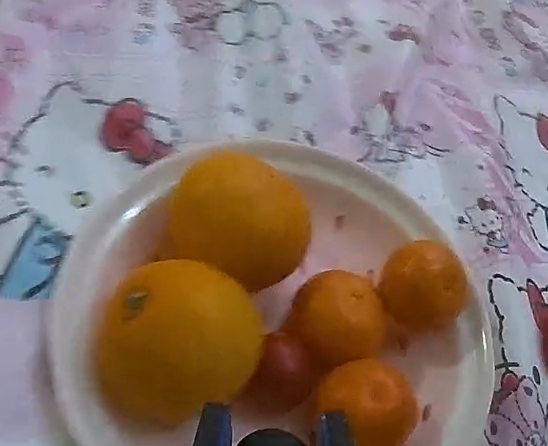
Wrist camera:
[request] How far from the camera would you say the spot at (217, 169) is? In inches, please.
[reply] 8.0 inches.
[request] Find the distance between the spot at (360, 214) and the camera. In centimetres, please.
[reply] 25.7 centimetres.
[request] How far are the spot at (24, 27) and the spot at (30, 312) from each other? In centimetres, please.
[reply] 19.1 centimetres.
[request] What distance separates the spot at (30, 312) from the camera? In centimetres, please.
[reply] 18.4 centimetres.
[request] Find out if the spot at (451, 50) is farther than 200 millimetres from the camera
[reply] Yes.
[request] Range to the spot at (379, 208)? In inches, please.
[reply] 10.0 inches.
